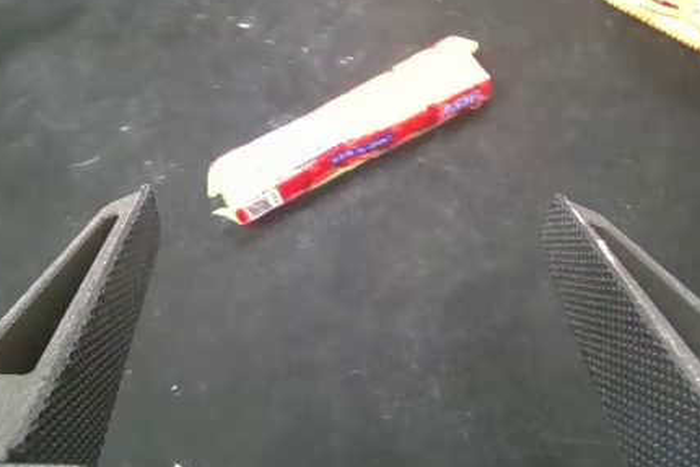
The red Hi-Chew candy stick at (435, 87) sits 9 inches from the camera.
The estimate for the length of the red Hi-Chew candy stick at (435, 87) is 5 inches.
